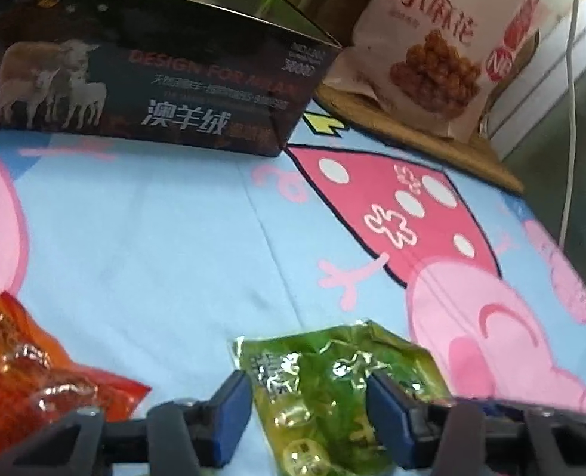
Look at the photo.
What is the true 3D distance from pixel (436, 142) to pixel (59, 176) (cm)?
My estimate is 38.9 cm.

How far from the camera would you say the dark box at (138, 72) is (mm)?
I'd say 204 mm.

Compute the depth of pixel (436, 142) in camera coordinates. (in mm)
Estimated at 463 mm.

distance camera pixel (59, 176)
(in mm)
190 mm from the camera.

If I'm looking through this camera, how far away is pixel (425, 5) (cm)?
39.5 cm, roughly.

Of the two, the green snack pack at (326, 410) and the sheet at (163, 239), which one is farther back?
It's the sheet.

